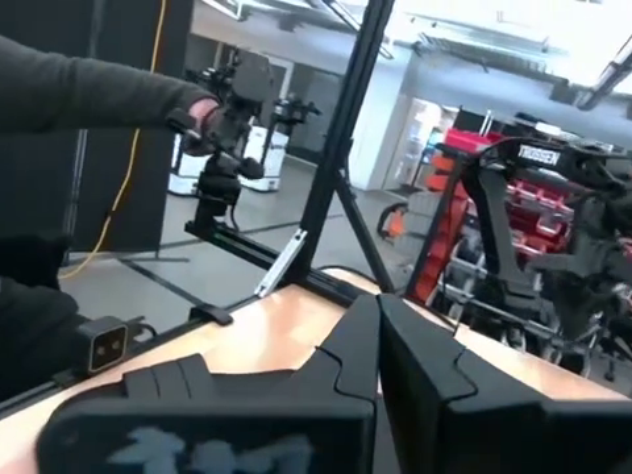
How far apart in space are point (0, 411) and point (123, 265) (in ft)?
7.439

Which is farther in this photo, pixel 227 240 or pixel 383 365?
pixel 227 240

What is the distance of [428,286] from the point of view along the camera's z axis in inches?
97.69

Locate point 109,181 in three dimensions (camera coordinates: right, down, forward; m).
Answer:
(-1.151, -0.313, 2.410)

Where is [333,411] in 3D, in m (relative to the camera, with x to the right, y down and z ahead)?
(0.001, 0.014, 0.034)

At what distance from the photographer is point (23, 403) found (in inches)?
15.49

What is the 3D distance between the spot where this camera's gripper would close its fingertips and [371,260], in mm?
655

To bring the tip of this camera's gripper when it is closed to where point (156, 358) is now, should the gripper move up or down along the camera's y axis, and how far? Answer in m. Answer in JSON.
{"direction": "down", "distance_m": 0.125}

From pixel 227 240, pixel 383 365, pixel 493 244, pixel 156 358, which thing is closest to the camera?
pixel 383 365

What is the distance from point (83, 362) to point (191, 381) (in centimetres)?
12.5

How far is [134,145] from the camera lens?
2.448m

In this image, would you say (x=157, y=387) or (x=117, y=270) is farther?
(x=117, y=270)

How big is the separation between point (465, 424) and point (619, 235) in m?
0.612

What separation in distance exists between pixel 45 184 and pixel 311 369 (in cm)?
255.4

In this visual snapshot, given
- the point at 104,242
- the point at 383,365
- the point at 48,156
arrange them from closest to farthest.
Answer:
1. the point at 383,365
2. the point at 48,156
3. the point at 104,242

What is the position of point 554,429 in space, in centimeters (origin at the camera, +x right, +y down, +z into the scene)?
(1.9, 1.6, 3.3)

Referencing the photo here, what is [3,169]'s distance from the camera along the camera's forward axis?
2049 millimetres

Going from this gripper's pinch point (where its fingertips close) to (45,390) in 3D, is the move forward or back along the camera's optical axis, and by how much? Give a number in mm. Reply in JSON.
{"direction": "forward", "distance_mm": 306}

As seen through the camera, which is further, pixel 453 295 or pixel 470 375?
pixel 453 295

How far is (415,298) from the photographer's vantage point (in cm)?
252.2

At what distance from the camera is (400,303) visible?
3.82 inches

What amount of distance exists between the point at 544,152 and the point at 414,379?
697mm

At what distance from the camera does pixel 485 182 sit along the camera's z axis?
30.44 inches

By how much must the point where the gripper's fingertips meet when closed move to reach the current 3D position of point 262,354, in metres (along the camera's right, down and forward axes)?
(-0.086, 0.139, 0.463)

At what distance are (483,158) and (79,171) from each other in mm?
2182

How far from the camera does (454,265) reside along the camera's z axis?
2.249 m

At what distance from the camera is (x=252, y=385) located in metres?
0.458
